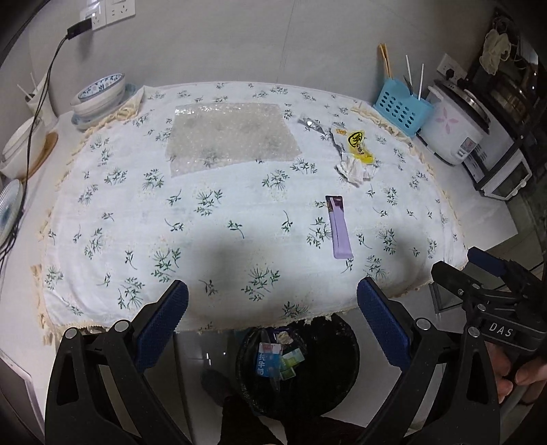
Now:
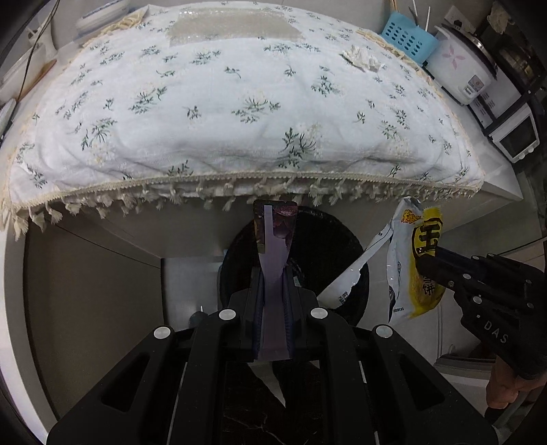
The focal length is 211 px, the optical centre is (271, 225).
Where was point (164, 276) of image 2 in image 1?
[176, 339]
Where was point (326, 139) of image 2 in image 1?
[316, 302]
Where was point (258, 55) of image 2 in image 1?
[257, 195]
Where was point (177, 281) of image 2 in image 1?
[188, 344]
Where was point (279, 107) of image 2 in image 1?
[279, 277]
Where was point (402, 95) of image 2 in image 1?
[394, 203]
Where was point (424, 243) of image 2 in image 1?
moved
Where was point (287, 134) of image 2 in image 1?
[286, 305]
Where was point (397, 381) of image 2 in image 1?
on the gripper
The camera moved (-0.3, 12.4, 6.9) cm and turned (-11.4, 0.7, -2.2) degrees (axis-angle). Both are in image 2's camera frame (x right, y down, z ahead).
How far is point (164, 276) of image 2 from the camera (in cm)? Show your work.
Match in image 1: (176, 339)
Lens distortion: too large to triangulate
Depth ~ 85.6 cm
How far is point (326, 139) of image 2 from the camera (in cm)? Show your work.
Match in image 1: (316, 302)
Lens distortion: too large to triangulate
Depth ~ 18.1 cm
